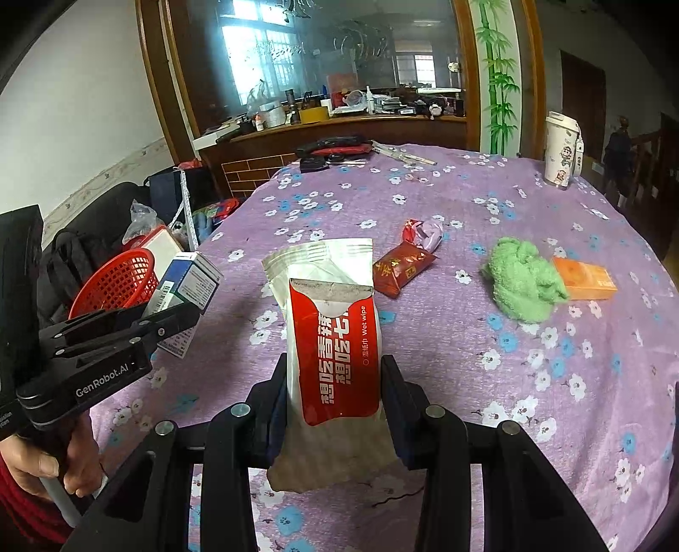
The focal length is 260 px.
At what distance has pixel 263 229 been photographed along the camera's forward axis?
1.303 ft

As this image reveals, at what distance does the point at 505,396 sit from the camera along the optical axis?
160mm

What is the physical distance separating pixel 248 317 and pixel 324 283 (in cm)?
17.4

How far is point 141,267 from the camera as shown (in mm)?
387

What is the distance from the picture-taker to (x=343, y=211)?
0.396 meters

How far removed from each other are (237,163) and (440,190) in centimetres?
98.4

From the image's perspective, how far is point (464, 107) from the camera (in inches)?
24.63

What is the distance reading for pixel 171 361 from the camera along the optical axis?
0.233 metres

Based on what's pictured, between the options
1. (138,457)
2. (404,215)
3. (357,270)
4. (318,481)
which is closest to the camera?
(138,457)

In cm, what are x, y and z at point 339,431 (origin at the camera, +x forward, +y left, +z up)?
(9.2, -0.2, -5.4)

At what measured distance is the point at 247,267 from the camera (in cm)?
32.8

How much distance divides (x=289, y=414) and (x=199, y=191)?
132.1 cm

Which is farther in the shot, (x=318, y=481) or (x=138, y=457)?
(x=318, y=481)

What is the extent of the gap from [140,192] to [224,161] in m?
0.471

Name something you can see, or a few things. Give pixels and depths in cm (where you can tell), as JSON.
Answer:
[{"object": "orange box", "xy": [584, 280]}, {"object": "green cloth", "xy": [524, 285], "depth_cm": 18.7}]

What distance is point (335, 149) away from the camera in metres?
0.577

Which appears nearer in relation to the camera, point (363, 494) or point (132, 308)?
point (363, 494)

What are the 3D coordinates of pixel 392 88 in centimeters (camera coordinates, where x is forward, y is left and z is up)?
(73.5, -21.6, 76.3)
